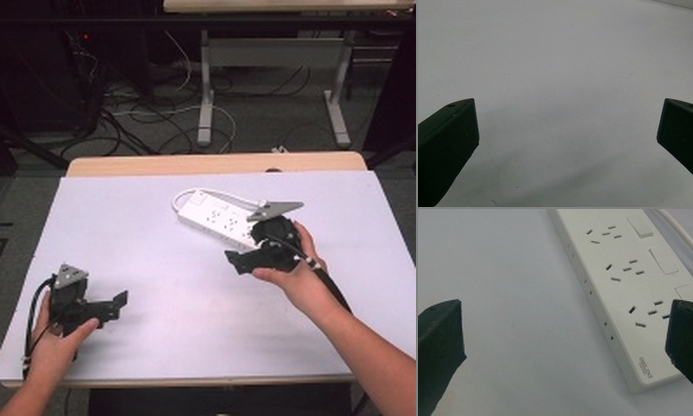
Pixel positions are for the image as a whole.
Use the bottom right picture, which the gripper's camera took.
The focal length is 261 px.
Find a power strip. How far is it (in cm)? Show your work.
Location: (623, 274)
Edges: (587, 297), (676, 256)
Span in pixels = sqrt((676 - 587)^2 + (297 - 256)^2) = 98 px
True span: about 8.9 cm
Distance = focal length * true span / span in pixels = 261 * 8.9 / 98 = 23.7 cm
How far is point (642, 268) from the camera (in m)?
0.226
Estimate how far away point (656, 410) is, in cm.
18.9
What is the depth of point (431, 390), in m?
0.074
